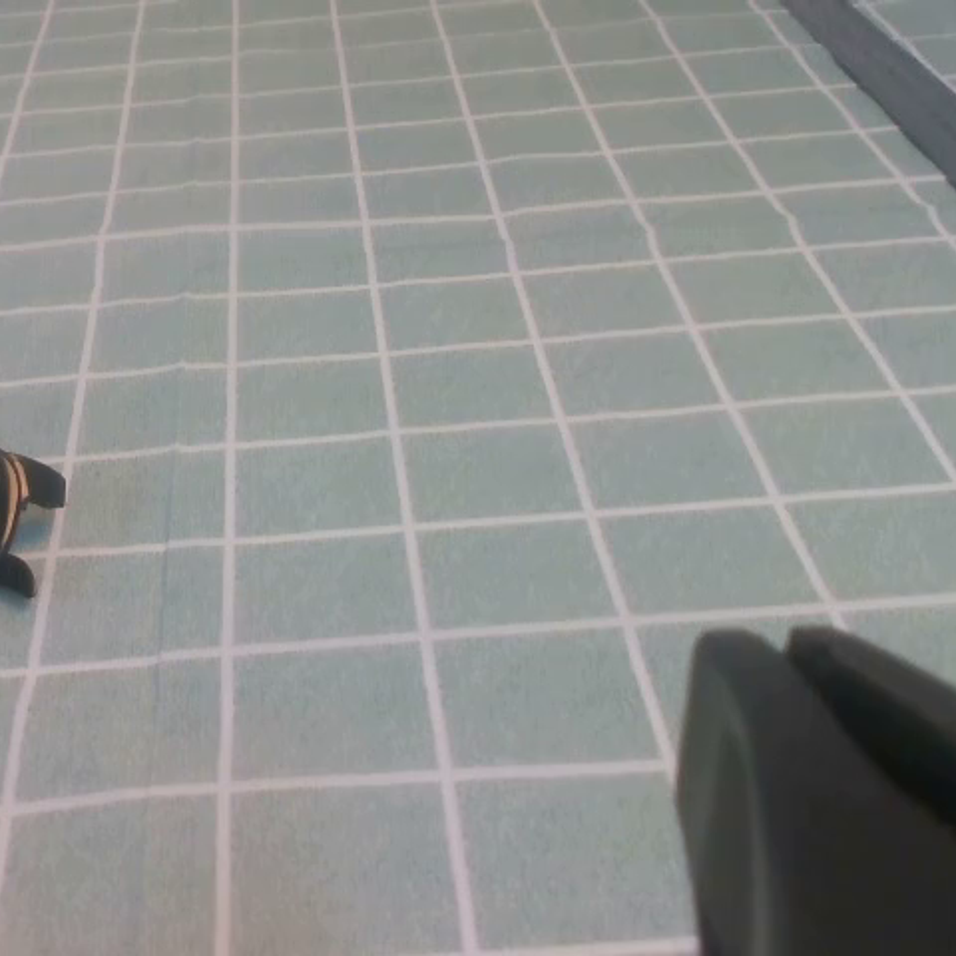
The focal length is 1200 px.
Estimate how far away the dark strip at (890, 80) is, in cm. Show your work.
Real size ≈ 2.7 cm
Edges: (872, 98), (914, 58)
Size in pixels = sqrt((914 - 872)^2 + (98 - 58)^2) = 58 px
Distance from the camera = focal length * real size / size in pixels = 1200 * 2.7 / 58 = 55.9 cm
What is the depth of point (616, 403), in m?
0.380
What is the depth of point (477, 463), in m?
0.363
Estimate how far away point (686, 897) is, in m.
0.252
